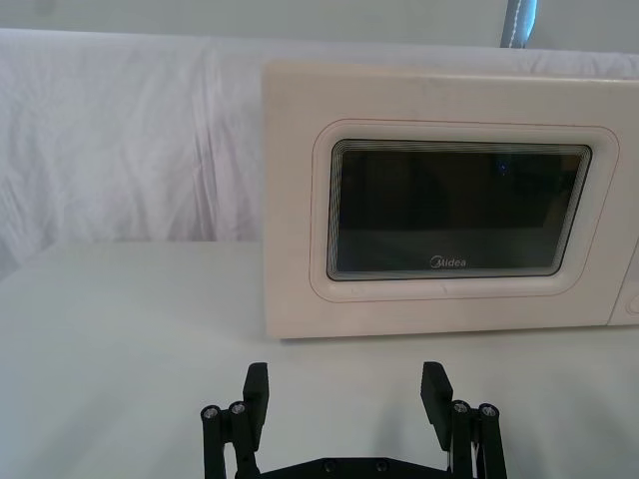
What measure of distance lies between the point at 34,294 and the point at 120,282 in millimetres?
93

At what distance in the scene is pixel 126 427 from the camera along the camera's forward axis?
294 millimetres

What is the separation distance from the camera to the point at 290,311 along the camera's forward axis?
0.36 m

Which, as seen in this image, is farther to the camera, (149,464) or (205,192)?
(205,192)

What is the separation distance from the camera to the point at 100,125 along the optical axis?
62.0 cm

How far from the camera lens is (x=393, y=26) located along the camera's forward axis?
83.7 centimetres

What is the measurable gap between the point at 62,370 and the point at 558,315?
47.4 cm

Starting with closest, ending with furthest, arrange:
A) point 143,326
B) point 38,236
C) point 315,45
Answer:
point 143,326
point 315,45
point 38,236

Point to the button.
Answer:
(633,304)

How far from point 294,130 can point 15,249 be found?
2.112ft

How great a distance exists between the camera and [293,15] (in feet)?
2.67

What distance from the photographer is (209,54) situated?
1.963 ft

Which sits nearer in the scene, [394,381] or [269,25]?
[394,381]

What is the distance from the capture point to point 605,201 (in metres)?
0.35

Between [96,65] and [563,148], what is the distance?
63.1cm

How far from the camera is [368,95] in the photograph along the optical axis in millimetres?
289

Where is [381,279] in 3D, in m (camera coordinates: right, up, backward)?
(0.055, -0.036, -0.364)

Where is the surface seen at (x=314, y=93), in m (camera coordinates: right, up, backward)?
(-0.006, 0.106, -0.283)
